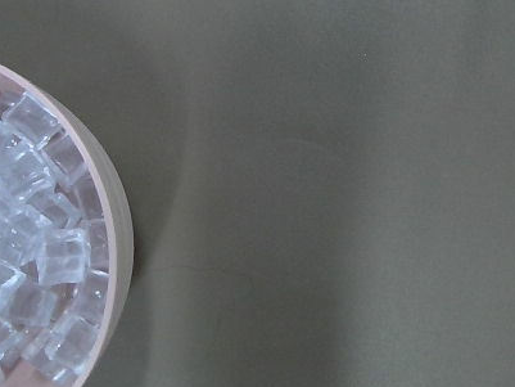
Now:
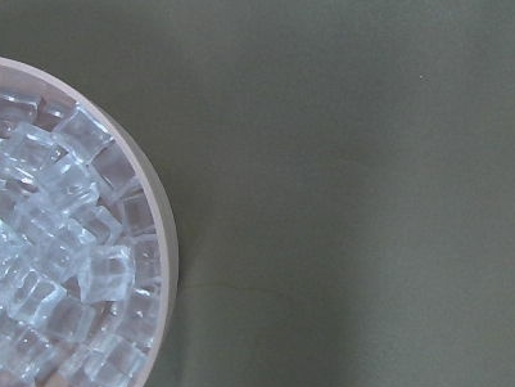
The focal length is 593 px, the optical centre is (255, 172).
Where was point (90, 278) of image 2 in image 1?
[46, 261]
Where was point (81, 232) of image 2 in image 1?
[39, 218]
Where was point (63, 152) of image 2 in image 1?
[17, 140]
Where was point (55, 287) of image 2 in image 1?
[15, 272]
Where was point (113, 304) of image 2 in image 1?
[74, 286]
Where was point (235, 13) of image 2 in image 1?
[185, 2]
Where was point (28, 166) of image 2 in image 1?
out of view
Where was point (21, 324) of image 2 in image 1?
out of view
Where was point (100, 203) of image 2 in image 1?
[58, 190]
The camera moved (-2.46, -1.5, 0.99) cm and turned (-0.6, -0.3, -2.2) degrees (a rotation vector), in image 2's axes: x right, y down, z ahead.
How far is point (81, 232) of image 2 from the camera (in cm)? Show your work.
Match in image 1: (39, 218)
Lens distortion: small
With the camera's turn undone = (39, 218) rotated by (0.6, 0.3, 2.2) degrees = (41, 203)
Disparity in x = 41 − 81 = -40 px
Pixels from centre = 41 − 255 = -214 px
Depth = (focal length × move right − pixels from centre × move ahead) / disparity = (593 × (-2.46) − (-214) × 0.99) / (-40) = (-1458.78 − (-211.86)) / (-40) = -1246.92 / (-40) = 31.2 cm
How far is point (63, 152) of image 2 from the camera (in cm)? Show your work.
Match in image 1: (17, 140)
Lens distortion: small
With the camera's turn undone = (17, 140) rotated by (0.6, 0.3, 2.2) degrees = (22, 125)
Disparity in x = 22 − 63 = -41 px
Pixels from centre = 22 − 255 = -233 px
Depth = (focal length × move right − pixels from centre × move ahead) / disparity = (593 × (-2.46) − (-233) × 0.99) / (-41) = (-1458.78 − (-230.67)) / (-41) = -1228.11 / (-41) = 30.0 cm
